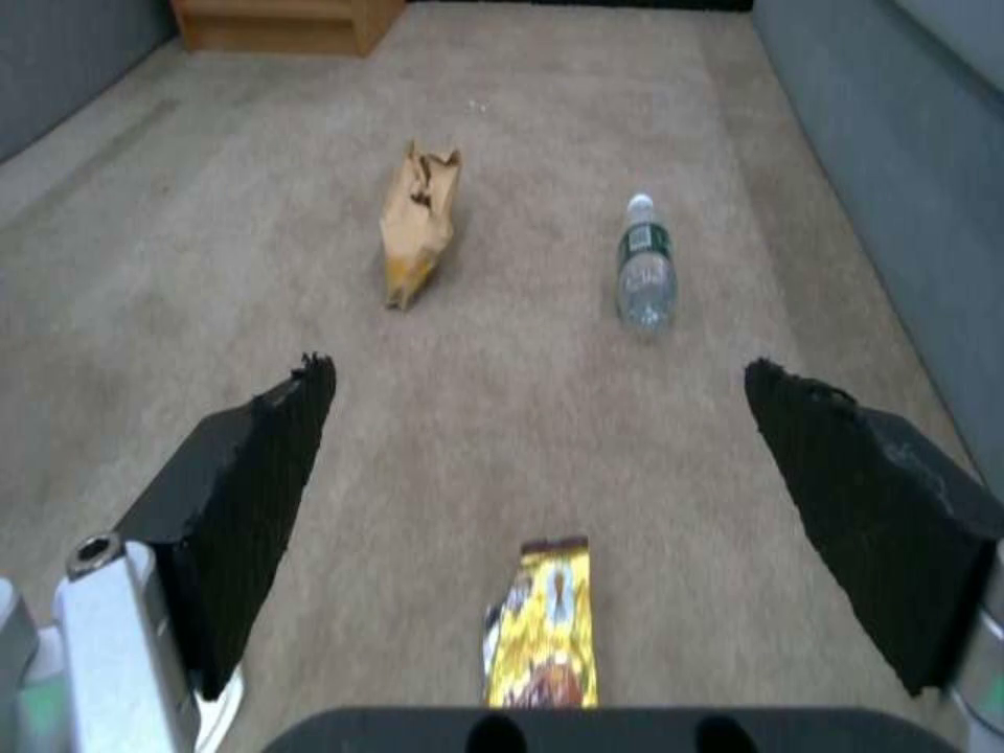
Query: Longest visible extent of the tan paper bag at pixel (419, 221)? Report lengths in millimetres. Just the number.
Result: 169
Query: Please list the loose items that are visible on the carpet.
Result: Paper bag, plastic bottle, shiny wrapper
Query: Can you see whether the yellow-brown snack wrapper at pixel (545, 628) or the tan paper bag at pixel (419, 221) is farther from the camera?
Result: tan paper bag
Query: What would you say the width of the tan paper bag at pixel (419, 221) is? Report lengths in millimetres. Just the number.
Result: 80
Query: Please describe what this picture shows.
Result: The picture shows a gripper with two black fingers above a beige carpet on which a crumpled brown paper bag, a clear plastic bottle with a green label and a shiny yellow wrapper are lying.
